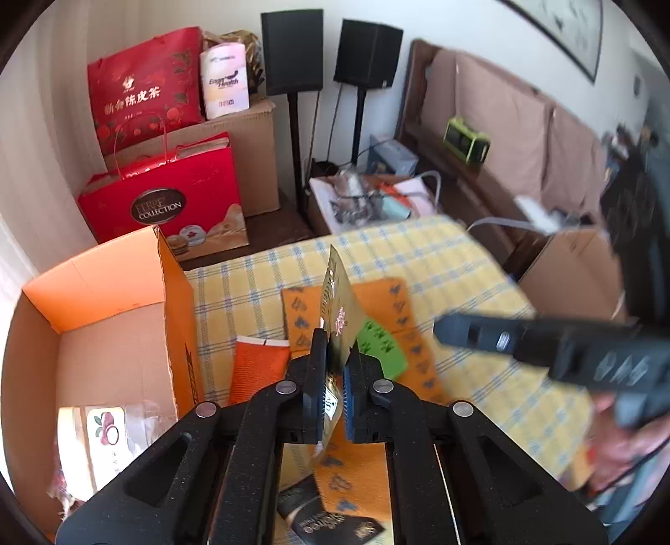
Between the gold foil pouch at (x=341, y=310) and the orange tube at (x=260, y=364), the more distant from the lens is the orange tube.
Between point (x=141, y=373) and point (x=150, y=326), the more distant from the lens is point (x=150, y=326).
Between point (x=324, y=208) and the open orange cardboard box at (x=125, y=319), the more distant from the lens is point (x=324, y=208).
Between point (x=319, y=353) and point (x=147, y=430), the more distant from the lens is point (x=147, y=430).
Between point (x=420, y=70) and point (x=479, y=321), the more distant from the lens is point (x=420, y=70).
